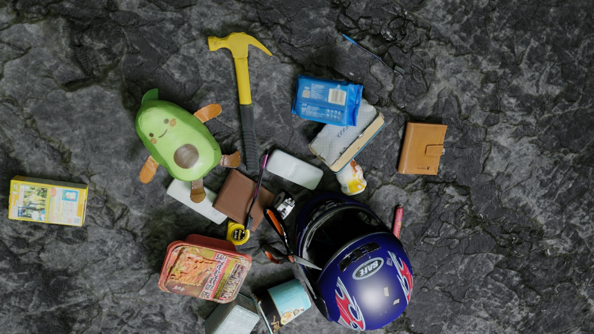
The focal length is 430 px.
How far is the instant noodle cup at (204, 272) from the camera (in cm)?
97.3
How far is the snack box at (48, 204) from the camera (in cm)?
88.6
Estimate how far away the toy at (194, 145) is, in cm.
88.6
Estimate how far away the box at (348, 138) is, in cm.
95.7
